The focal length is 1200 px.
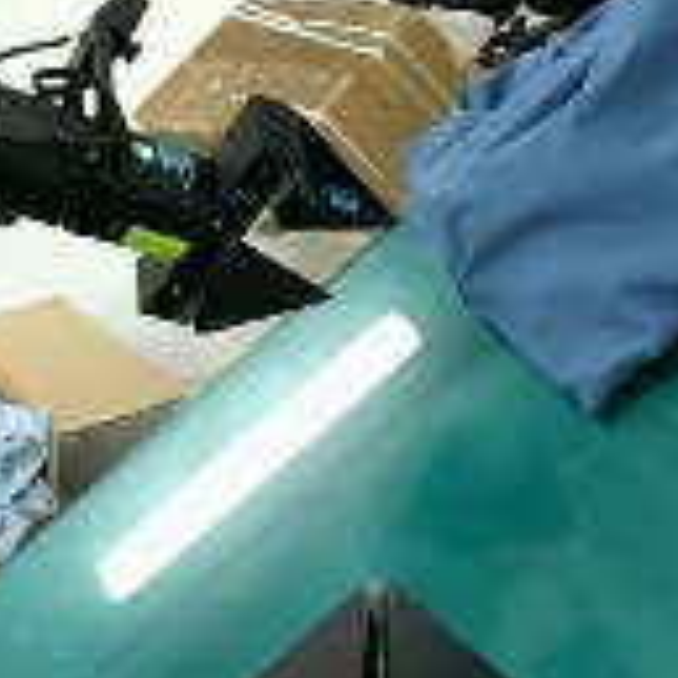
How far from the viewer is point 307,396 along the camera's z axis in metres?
0.740

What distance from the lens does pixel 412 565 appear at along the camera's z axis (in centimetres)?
63.1

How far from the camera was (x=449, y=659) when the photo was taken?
0.134m

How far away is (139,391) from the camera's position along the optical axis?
77.04 inches

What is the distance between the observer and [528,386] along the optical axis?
66.7 cm

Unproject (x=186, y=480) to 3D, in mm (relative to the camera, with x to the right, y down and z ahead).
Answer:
(-95, 88, 745)

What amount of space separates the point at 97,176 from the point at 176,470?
24.9cm

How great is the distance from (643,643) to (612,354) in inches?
6.15

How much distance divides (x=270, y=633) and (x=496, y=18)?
1.869m

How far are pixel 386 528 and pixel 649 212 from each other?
0.219m

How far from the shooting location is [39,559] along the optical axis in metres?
0.763

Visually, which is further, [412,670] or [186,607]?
[186,607]

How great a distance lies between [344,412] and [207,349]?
135.5 centimetres

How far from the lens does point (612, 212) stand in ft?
2.154

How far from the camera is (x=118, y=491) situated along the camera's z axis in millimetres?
768

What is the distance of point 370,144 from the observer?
189.0 cm

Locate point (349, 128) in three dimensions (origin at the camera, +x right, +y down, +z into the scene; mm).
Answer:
(16, -320, 1865)

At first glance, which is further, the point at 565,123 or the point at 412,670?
the point at 565,123

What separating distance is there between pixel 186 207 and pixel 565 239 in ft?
0.696

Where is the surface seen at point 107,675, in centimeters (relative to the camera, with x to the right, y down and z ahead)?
(-13.2, 19.2, 67.5)
